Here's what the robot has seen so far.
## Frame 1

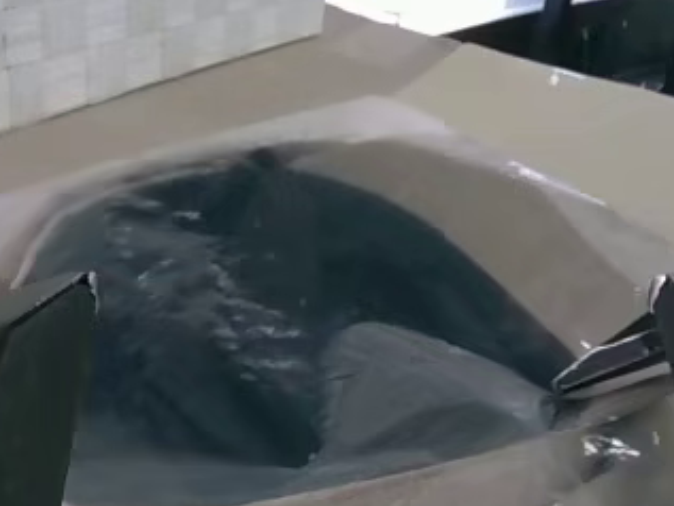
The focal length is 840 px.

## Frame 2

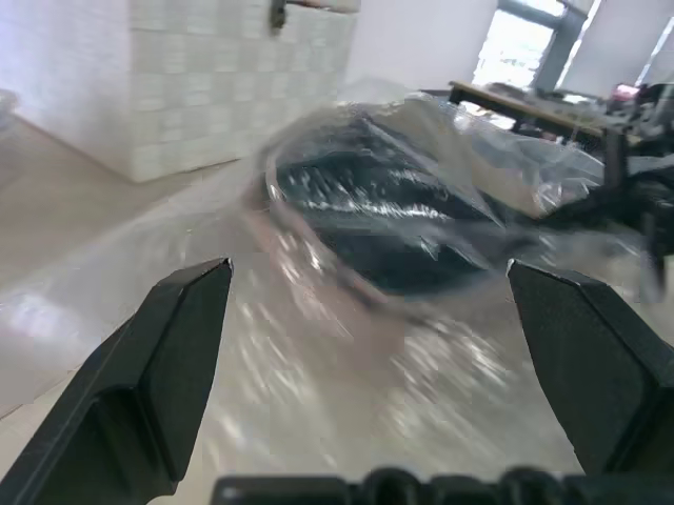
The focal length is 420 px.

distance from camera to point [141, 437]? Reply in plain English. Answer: Maybe 6.3 centimetres.
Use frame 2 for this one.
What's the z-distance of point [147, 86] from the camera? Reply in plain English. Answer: It's about 29.3 centimetres away.
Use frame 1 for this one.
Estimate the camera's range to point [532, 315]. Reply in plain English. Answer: 25.5 centimetres.
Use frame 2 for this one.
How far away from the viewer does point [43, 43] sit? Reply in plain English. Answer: It's roughly 31.4 centimetres from the lens.
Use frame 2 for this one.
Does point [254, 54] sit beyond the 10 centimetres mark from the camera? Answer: Yes.
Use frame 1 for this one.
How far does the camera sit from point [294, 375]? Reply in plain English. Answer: 19.7 centimetres from the camera.
